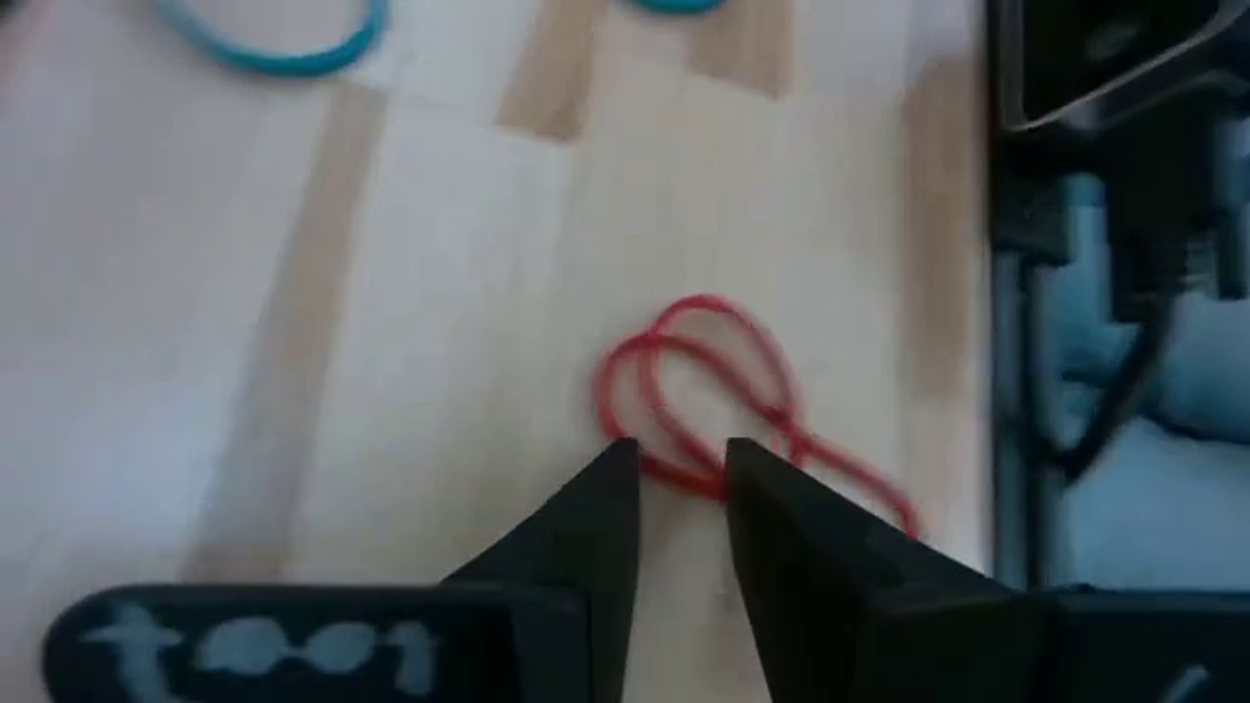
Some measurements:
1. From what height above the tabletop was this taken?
Around 11.0 centimeters
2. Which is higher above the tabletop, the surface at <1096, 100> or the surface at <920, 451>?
The surface at <1096, 100>
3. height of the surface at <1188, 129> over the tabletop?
Around 4.0 centimeters
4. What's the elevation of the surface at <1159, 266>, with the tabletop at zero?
Around 3.1 centimeters
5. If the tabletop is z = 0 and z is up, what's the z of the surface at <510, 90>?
Around 0.0 centimeters
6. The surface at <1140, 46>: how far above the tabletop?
Around 4.0 centimeters
